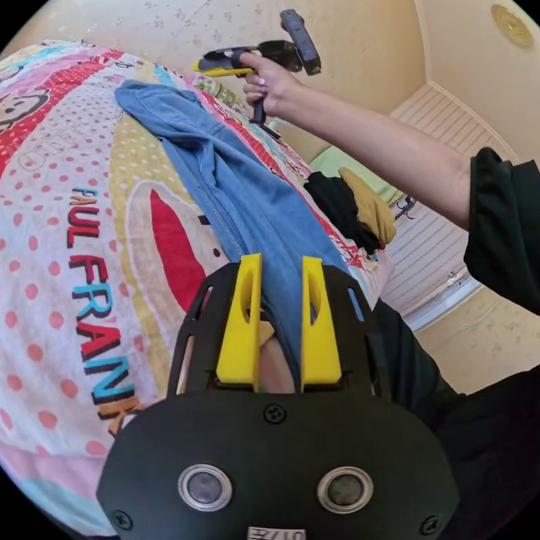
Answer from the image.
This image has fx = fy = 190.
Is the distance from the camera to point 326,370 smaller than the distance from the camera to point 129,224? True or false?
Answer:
true
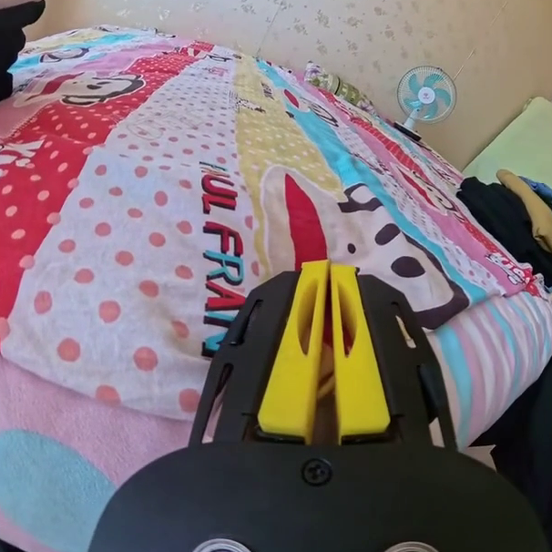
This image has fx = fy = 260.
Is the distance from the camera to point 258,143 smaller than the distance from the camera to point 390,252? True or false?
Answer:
false
